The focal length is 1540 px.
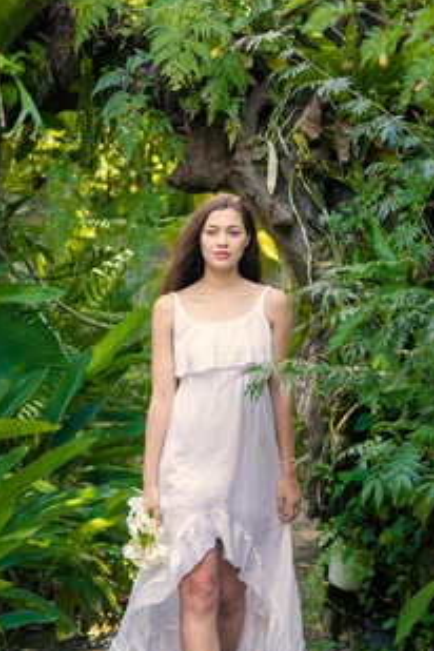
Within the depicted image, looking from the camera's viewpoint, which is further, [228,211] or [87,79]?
[87,79]

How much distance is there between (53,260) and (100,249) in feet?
1.37

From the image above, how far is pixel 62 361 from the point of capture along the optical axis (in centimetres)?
593

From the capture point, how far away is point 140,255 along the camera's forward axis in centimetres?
592

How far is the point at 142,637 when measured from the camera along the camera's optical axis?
463 cm

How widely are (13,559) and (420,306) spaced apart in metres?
1.60

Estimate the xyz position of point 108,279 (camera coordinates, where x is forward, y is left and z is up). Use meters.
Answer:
(7.11, 0.50, 0.21)

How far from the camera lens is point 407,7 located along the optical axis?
482 cm

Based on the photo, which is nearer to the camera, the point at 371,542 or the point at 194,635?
the point at 194,635

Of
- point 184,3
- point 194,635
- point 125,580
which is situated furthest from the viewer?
point 125,580

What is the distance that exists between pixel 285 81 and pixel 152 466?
1675 millimetres

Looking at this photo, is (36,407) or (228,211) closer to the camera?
(228,211)

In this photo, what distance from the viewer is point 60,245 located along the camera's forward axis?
6.11 metres

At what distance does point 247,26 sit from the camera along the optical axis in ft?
17.7

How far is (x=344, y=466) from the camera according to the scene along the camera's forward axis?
543 centimetres

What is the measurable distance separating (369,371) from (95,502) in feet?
6.01

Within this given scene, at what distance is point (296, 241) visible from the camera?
5.45m

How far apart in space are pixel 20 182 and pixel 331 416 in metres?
2.76

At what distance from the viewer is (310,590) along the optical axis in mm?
6240

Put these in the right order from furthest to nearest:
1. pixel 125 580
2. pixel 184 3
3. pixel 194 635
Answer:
pixel 125 580 > pixel 184 3 > pixel 194 635

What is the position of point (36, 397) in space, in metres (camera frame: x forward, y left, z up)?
(5.82, 0.68, -0.27)

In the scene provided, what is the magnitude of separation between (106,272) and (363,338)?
3.08m

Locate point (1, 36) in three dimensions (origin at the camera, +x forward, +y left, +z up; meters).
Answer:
(6.05, 0.85, 1.13)
